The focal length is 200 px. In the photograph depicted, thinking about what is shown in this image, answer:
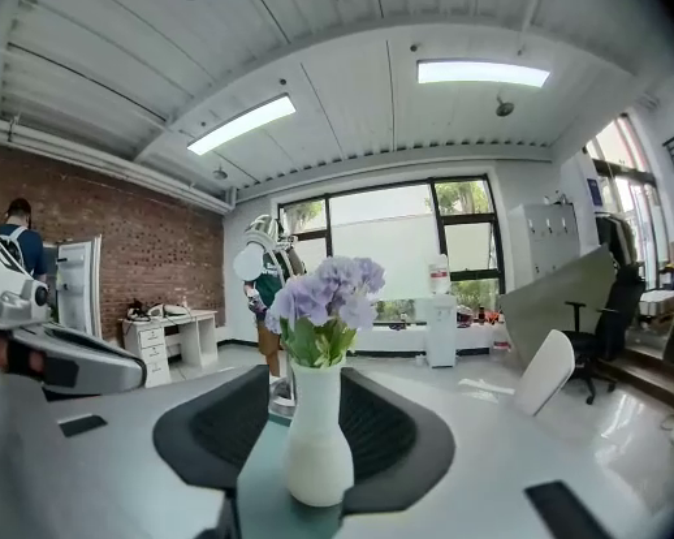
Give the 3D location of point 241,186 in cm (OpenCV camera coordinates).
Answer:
(-164.8, -148.1, 308.2)

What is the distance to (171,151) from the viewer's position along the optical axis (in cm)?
176.2

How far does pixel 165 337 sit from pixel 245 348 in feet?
4.108

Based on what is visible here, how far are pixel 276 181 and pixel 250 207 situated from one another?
0.663 m

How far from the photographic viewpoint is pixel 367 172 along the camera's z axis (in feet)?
8.900

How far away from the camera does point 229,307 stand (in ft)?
10.366

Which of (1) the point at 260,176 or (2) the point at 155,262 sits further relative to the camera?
(1) the point at 260,176

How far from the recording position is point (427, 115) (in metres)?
1.830

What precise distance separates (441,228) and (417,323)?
138.7 cm

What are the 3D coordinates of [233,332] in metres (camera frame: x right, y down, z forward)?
(-1.833, 1.135, 3.118)

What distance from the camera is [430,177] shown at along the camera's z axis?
2729 mm

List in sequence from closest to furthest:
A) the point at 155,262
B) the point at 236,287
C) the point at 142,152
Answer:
1. the point at 142,152
2. the point at 155,262
3. the point at 236,287

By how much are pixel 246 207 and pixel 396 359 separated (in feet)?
11.082

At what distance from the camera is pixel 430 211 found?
2.754 m

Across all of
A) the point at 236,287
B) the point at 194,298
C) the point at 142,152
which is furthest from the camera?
the point at 236,287

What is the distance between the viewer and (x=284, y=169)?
2.789 metres

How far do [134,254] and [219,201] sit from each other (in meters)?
1.559

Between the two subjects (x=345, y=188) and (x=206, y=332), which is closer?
(x=206, y=332)

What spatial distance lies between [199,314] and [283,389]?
2.468 metres

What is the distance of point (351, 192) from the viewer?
9.962 feet

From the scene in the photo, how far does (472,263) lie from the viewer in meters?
2.630

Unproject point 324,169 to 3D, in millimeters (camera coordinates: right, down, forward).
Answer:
(-158, -1482, 2766)

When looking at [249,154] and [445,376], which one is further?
[249,154]
